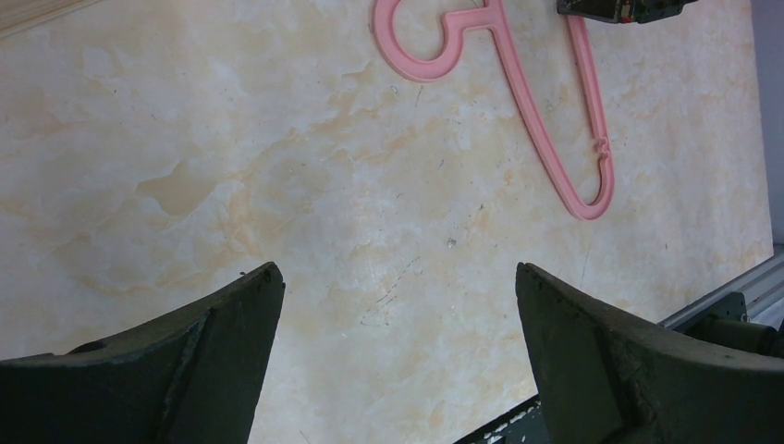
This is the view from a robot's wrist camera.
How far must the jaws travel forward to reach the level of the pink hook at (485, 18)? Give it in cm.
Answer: around 27.6 centimeters
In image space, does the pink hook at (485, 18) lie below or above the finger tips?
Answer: above
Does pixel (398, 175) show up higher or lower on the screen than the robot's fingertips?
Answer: higher
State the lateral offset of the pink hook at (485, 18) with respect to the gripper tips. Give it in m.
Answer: 0.075 meters to the right
